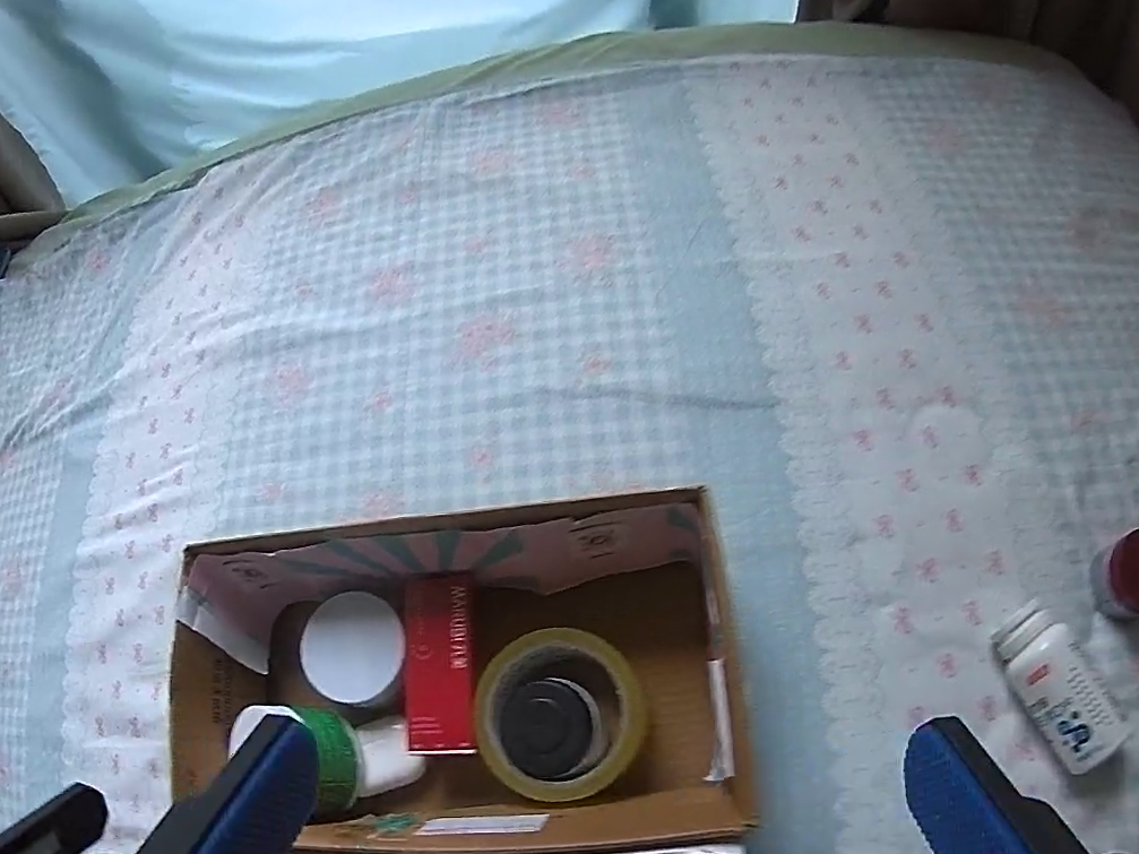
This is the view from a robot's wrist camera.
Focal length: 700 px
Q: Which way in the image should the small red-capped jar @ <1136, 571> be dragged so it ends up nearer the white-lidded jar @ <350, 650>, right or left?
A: left
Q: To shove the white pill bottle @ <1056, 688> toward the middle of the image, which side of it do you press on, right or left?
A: right
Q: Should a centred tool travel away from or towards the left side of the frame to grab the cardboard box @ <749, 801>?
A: away from
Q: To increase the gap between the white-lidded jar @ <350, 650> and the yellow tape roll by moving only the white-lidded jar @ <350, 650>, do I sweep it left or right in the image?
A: left
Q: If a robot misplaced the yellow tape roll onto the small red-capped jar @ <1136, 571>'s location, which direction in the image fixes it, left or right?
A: left
